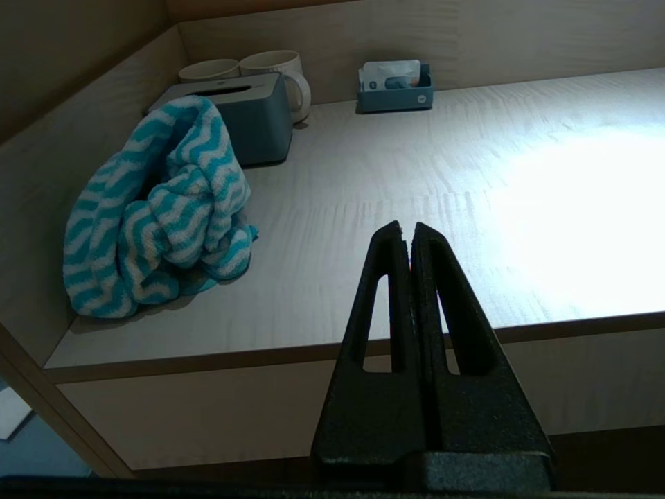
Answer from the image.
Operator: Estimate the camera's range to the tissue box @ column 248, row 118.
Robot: About 557 millimeters from the camera.
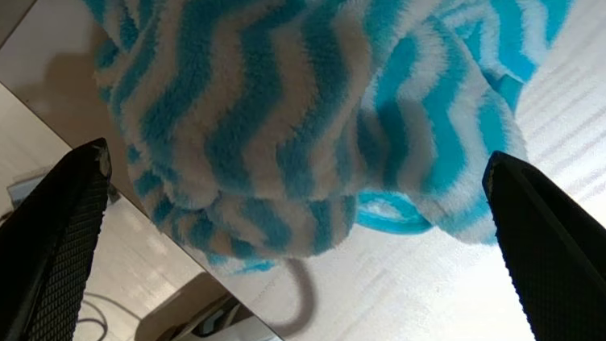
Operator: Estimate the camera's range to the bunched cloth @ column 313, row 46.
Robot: About 133 millimeters from the camera.
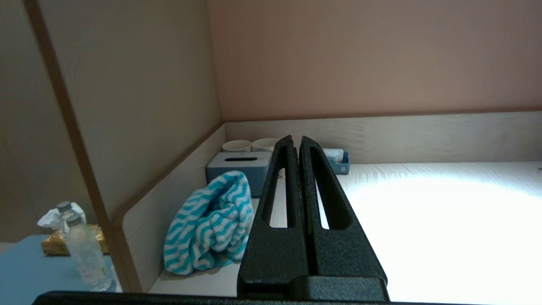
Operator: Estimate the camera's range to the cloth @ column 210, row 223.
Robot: About 469 millimeters from the camera.
